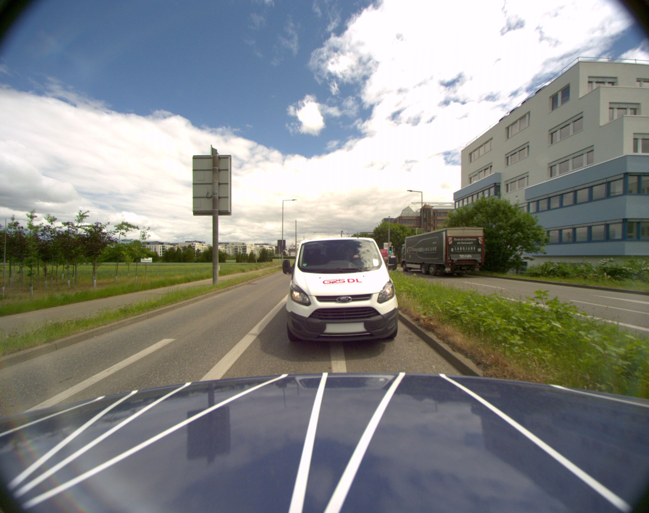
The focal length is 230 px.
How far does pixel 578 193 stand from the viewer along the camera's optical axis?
21785mm

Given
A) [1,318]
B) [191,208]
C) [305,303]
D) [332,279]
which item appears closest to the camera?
[305,303]

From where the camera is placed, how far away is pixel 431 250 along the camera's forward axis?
17.6m

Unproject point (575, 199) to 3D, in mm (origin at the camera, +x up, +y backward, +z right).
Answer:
(5730, -21951, 24024)

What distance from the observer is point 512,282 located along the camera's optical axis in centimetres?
1353

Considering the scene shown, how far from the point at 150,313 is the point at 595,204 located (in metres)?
32.7

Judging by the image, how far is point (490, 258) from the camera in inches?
565

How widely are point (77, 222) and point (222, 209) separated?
16475 mm

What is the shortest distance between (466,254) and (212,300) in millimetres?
14566

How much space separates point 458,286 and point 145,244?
24023 mm

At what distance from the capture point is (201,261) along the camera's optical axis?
69.7 m

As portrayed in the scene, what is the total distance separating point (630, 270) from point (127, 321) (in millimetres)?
24954

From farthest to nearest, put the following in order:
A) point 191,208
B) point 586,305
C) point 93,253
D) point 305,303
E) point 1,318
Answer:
point 93,253
point 191,208
point 1,318
point 586,305
point 305,303

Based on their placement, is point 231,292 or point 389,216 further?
point 389,216

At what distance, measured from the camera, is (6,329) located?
7.30 m

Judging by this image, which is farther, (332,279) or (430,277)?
(430,277)

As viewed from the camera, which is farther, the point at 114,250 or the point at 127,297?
the point at 114,250

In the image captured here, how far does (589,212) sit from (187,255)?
83243 mm

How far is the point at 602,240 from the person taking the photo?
19.8m

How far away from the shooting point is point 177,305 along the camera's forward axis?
767cm

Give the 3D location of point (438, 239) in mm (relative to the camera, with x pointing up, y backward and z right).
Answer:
(1430, -16441, 8120)

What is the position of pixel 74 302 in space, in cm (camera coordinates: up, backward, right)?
(-215, -1120, -1233)

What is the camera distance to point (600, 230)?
22.0m
